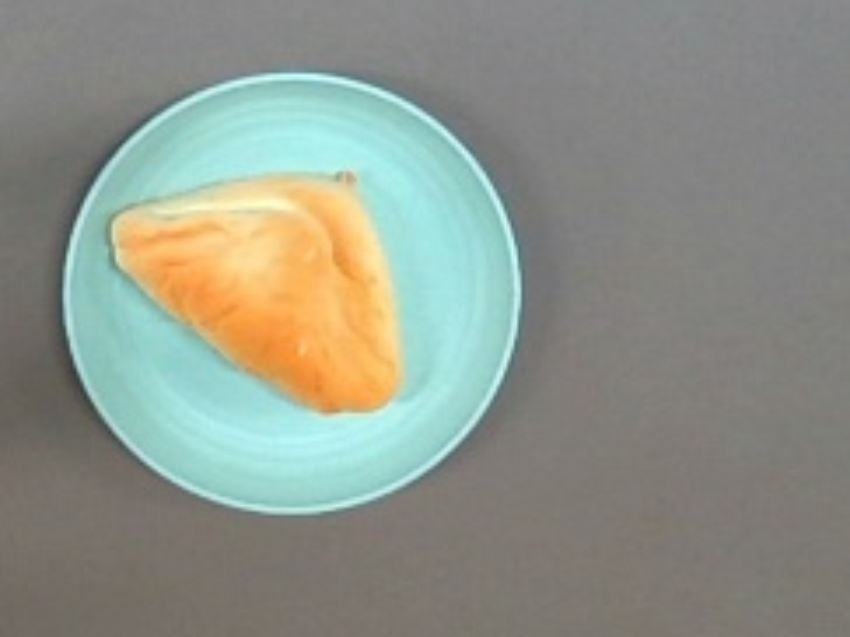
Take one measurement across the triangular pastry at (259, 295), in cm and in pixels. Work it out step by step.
Actual span: about 9.5 cm
Opposite edges: (232, 184), (285, 395)
Span in the image = sqrt((285 - 232)^2 + (395 - 184)^2) = 218 px
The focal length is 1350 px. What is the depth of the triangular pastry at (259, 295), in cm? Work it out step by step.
Distance = focal length * actual span / span in the image = 1350 * 9.5 / 218 = 58.8 cm
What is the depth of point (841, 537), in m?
0.64
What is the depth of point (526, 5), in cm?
59.0
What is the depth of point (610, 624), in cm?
64.9
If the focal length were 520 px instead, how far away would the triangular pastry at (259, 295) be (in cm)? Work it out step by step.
Distance = focal length * actual span / span in the image = 520 * 9.5 / 218 = 22.7 cm
